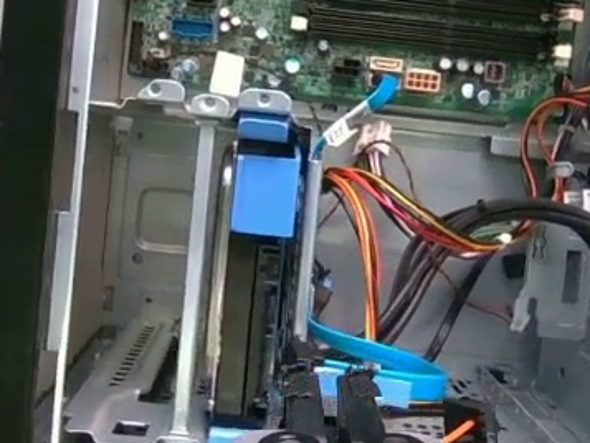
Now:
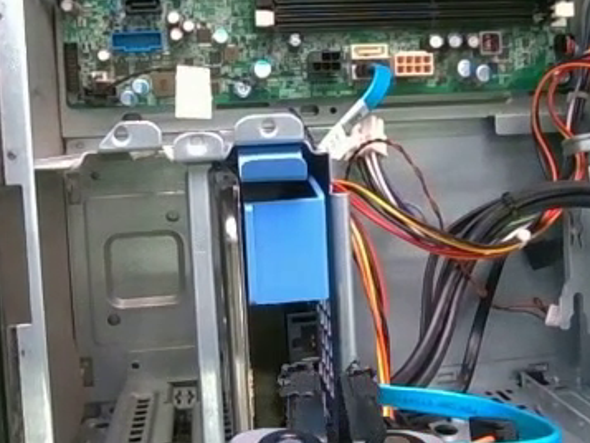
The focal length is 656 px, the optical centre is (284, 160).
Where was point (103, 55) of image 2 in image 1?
[163, 35]
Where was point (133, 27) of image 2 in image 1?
[190, 16]
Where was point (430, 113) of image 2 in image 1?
[435, 126]
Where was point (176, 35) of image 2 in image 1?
[224, 27]
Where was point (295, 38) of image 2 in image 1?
[323, 44]
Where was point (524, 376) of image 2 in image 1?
[484, 370]
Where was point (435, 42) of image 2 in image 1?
[444, 64]
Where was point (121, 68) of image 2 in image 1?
[176, 49]
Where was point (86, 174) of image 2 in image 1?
[134, 132]
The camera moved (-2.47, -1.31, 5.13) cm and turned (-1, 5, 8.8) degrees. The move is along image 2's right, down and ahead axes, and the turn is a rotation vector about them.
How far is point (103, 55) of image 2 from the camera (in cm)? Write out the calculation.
Same point in image 1: (163, 35)
Lens distortion: small
With the camera's turn undone = (163, 35) rotated by (1, -5, -8.8) degrees = (83, 45)
Disparity in x = 83 − 103 = -20 px
Pixels from centre = 83 − 284 = -201 px
Depth = (focal length × move right − pixels from centre × move ahead) / disparity = (656 × (-2.47) − (-201) × 5.13) / (-20) = (-1620.32 − (-1031.13)) / (-20) = -589.19 / (-20) = 29.5 cm
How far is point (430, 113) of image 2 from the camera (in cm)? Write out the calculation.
Same point in image 1: (435, 126)
Lens distortion: small
With the camera's turn undone = (435, 126) rotated by (1, -5, -8.8) degrees = (368, 97)
Disparity in x = 368 − 430 = -62 px
Pixels from centre = 368 − 284 = 84 px
Depth = (focal length × move right − pixels from centre × move ahead) / disparity = (656 × (-2.47) − 84 × 5.13) / (-62) = (-1620.32 − 430.92) / (-62) = -2051.24 / (-62) = 33.1 cm
